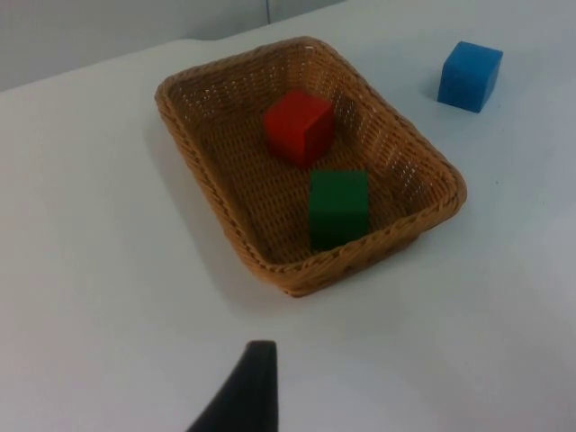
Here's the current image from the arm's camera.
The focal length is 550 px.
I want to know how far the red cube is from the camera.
It's about 0.515 m away.

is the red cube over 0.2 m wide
No.

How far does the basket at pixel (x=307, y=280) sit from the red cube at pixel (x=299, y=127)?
Around 0.169 m.

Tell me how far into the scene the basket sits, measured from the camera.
0.411 m, roughly.

